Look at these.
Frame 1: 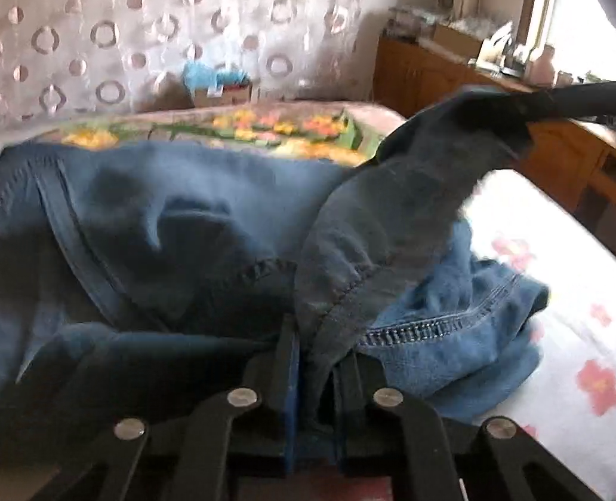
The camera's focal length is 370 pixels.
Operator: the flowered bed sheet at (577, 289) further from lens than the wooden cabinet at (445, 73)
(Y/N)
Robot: N
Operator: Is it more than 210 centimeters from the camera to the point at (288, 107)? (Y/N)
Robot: N
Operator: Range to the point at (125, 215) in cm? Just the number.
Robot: 18.7
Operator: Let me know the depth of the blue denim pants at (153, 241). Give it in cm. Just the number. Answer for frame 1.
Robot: 18.9
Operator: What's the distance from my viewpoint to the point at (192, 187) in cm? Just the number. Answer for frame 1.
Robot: 22.1
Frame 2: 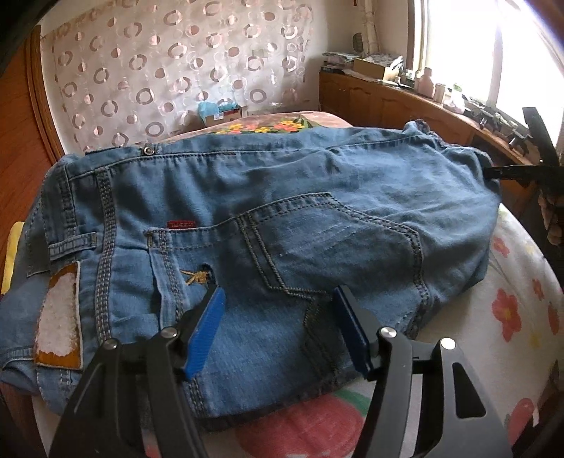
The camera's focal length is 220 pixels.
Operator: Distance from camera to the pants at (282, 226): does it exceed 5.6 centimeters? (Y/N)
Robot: Y
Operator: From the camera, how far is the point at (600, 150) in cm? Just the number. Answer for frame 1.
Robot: 97.0
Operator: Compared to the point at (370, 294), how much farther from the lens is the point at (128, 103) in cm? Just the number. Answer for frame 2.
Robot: 105.3
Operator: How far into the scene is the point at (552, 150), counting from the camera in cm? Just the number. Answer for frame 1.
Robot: 117.5
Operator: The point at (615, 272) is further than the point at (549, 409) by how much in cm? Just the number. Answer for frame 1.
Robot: 13.4
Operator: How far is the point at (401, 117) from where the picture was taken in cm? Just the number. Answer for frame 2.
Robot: 114.4
